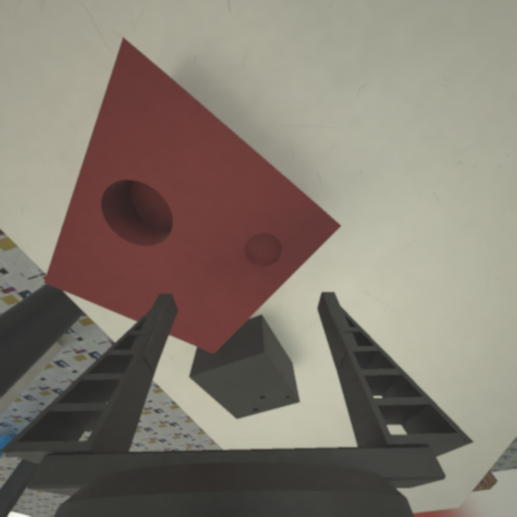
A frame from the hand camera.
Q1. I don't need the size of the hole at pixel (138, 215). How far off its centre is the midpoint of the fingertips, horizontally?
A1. approximately 6.9 cm

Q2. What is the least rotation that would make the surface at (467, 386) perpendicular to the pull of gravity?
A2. approximately 0°

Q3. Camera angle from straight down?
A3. approximately 30°

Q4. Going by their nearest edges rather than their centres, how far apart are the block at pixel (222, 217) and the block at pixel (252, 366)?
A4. approximately 2.5 cm

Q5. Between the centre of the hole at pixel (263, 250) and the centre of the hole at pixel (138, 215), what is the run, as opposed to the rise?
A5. approximately 7.2 cm

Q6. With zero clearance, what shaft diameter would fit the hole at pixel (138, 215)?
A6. approximately 3.7 cm

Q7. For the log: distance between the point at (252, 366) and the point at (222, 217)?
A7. approximately 14.6 cm

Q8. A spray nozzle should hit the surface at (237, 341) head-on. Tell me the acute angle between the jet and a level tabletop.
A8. approximately 0°

